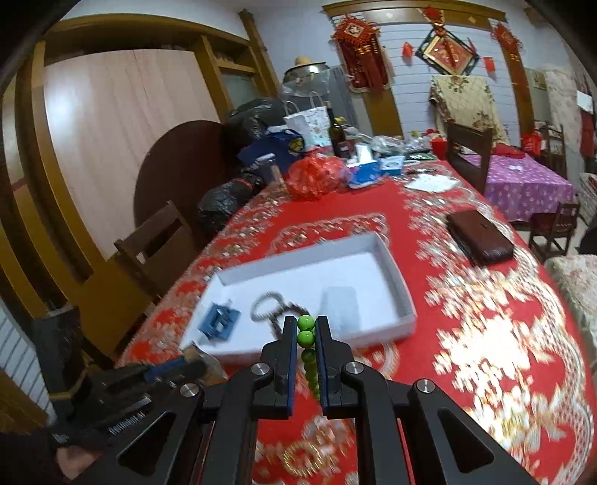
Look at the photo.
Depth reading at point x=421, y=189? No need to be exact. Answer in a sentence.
The distance from the camera to point x=421, y=189 is 0.57 m.
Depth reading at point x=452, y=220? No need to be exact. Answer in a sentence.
The distance from the camera to point x=452, y=220 is 0.38 m.
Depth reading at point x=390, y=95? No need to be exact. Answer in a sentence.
The distance from the camera to point x=390, y=95 is 1.94 m.
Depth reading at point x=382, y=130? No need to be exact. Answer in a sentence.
The distance from the camera to point x=382, y=130 is 2.24 m.
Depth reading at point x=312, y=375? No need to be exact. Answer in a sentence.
The distance from the camera to point x=312, y=375 is 0.12 m.
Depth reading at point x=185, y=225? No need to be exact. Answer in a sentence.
The distance from the camera to point x=185, y=225 is 1.03 m.
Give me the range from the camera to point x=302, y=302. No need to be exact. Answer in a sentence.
The camera sees point x=302, y=302 at a depth of 0.36 m.
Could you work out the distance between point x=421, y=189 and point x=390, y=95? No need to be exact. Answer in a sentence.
Measured point to point, point x=421, y=189 and point x=390, y=95 are 2.29 m apart.
